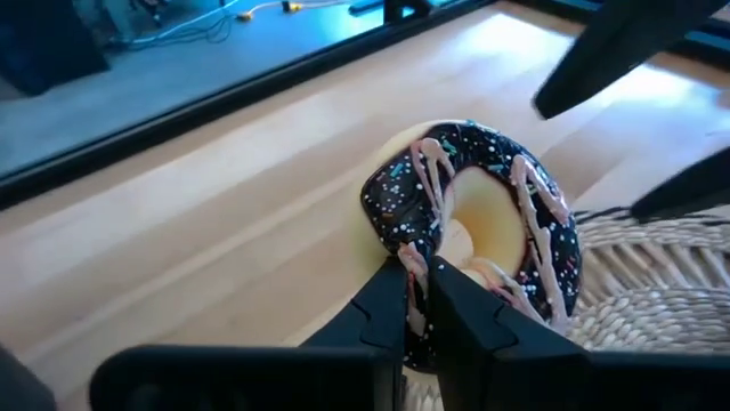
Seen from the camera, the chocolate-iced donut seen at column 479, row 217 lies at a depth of 12 centimeters.
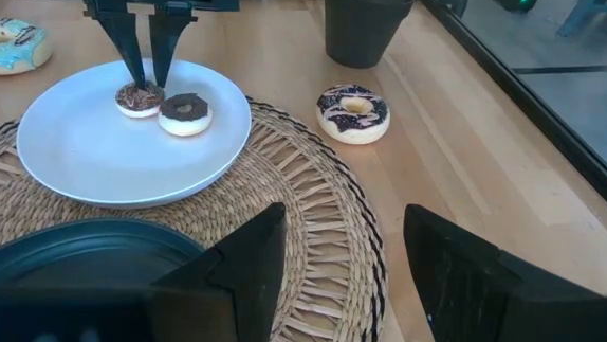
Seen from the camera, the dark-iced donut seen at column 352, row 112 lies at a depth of 37 centimeters.
